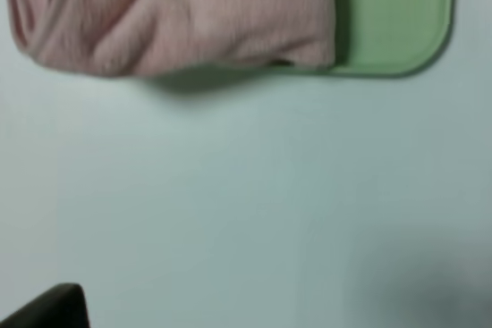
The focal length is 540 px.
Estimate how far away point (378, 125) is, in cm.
35.6
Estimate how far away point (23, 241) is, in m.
0.40
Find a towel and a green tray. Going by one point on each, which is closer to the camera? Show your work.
Towel: pixel (98, 21), depth ≈ 28.3 cm
Green tray: pixel (394, 15), depth ≈ 34.2 cm
Compare the depths: 28.3 < 34.2
Answer: towel
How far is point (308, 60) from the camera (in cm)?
32.3
